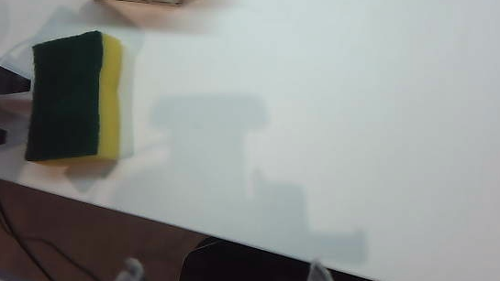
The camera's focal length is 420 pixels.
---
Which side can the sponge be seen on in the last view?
left
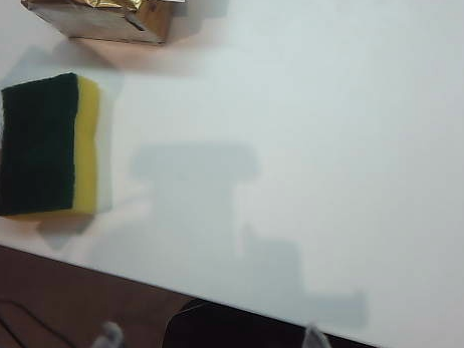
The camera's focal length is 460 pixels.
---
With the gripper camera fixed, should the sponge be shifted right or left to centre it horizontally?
right
